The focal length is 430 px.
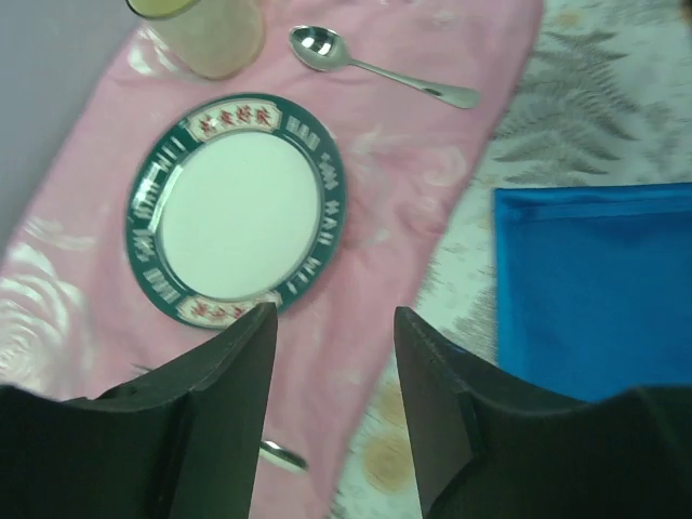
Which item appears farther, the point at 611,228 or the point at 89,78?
the point at 89,78

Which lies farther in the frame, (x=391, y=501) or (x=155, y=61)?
(x=155, y=61)

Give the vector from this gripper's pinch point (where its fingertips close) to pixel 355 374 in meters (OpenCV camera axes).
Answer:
(0.014, 0.063, 0.159)

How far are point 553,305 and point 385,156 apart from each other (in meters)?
0.162

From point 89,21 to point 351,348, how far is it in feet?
1.210

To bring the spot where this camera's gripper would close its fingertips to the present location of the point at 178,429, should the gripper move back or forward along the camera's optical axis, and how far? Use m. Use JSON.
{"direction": "back", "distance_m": 0.089}

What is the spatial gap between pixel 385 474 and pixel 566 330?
0.158m

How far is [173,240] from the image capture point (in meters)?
0.366

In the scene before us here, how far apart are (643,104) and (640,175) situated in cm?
5.3

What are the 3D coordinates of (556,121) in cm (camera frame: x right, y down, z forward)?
(16.2, -10.5, 31.1)

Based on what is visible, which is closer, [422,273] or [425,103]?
[422,273]

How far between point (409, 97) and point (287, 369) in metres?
0.235

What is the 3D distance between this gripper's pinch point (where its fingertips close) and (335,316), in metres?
0.170

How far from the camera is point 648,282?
0.889 ft

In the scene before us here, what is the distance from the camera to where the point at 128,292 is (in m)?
0.368

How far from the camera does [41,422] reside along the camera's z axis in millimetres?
37

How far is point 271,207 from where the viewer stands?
348 millimetres

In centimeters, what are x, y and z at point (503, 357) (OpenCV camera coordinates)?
(11.2, 6.4, 28.6)

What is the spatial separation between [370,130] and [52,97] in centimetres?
28.9

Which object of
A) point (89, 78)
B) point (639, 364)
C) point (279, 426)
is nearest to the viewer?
point (639, 364)

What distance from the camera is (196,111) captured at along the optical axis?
1.214 ft

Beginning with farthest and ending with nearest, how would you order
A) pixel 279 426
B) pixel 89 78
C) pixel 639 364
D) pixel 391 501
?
pixel 89 78 → pixel 279 426 → pixel 391 501 → pixel 639 364

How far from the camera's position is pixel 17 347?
37.5 centimetres

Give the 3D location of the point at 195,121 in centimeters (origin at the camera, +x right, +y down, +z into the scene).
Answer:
(-12.5, -12.5, 37.2)

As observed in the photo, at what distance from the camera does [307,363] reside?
0.319m

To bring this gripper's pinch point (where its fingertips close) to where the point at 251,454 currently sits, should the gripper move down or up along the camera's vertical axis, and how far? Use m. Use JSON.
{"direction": "down", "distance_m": 0.032}

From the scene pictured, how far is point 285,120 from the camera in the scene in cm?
35.1
